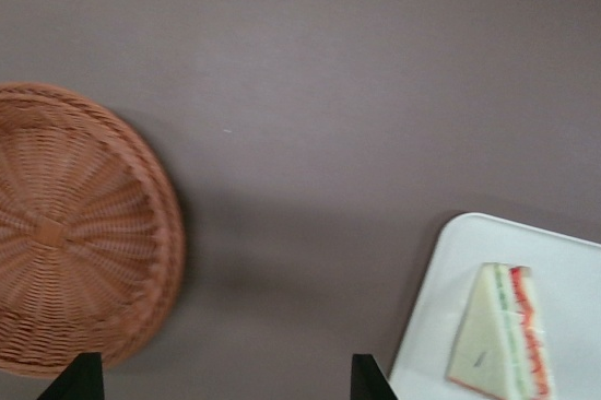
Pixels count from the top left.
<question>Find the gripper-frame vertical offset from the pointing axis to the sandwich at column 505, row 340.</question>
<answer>The up/down offset of the sandwich at column 505, row 340 from the tool axis, in the tool frame, is 3.7 inches down.</answer>
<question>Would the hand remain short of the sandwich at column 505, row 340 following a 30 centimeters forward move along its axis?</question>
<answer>No</answer>
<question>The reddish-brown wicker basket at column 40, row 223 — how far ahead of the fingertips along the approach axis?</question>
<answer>It's 11.3 inches.</answer>
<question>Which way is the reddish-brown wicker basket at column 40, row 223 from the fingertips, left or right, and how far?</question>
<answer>8.6 inches to the left to line up with the reddish-brown wicker basket at column 40, row 223.</answer>
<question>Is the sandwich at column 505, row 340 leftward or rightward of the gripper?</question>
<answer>Right!</answer>
